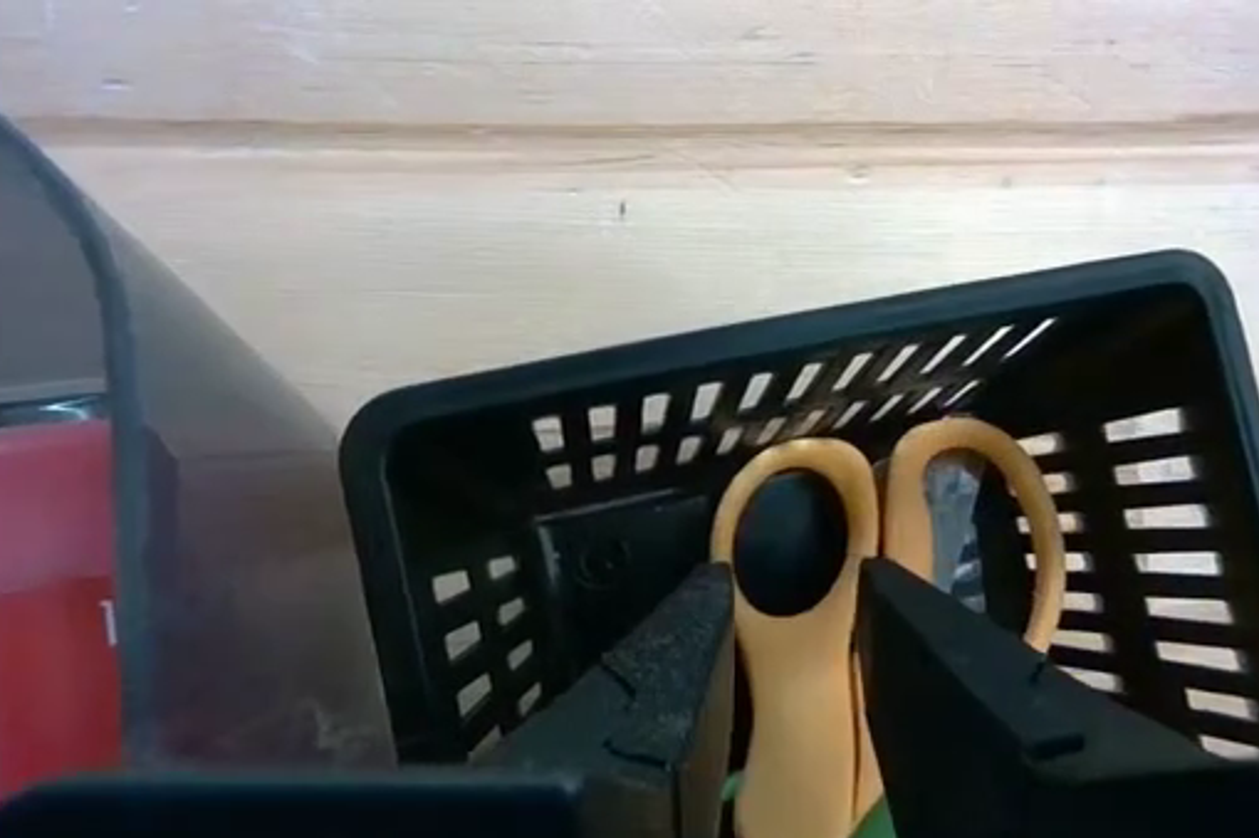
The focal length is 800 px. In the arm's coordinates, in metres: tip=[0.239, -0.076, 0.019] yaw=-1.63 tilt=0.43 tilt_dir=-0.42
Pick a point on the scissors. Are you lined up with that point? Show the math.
Scissors: pixel (810, 792)
Where the gripper would land: (769, 580)
Offset right in the image ≈ 0.003 m
Offset up in the image ≈ -0.029 m
Image right, in the arm's axes = (cos(yaw), sin(yaw)) = (cos(-1.63), sin(-1.63)) = (-0.059, -0.998)
Image up, in the arm's axes = (-sin(yaw), cos(yaw)) = (0.998, -0.059)
Move = offset right × image right + offset up × image up = 0.003 × (-0.059, -0.998) + (-0.029) × (0.998, -0.059) = (-0.029, -0.001) m
New position = tip + move = (0.239, -0.076) + (-0.029, -0.001) = (0.210, -0.077) m
Length of the move = √((-0.029)² + (-0.001)²) = 0.029 m
Lined up (within 0.02 m)? 0.029 ≥ 0.02, so no
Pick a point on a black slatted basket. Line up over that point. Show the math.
Black slatted basket: pixel (535, 473)
Where the gripper would land: (769, 580)
Offset right in the image ≈ -0.036 m
Offset up in the image ≈ 0.016 m
Image right, in the arm's axes = (cos(yaw), sin(yaw)) = (cos(-1.63), sin(-1.63)) = (-0.059, -0.998)
Image up, in the arm's axes = (-sin(yaw), cos(yaw)) = (0.998, -0.059)
Move = offset right × image right + offset up × image up = -0.036 × (-0.059, -0.998) + 0.016 × (0.998, -0.059) = (0.018, 0.035) m
New position = tip + move = (0.239, -0.076) + (0.018, 0.035) = (0.257, -0.041) m
Length of the move = √(0.018² + 0.035²) = 0.039 m
Already lined up (within 0.02 m)? 0.039 ≥ 0.02, so no
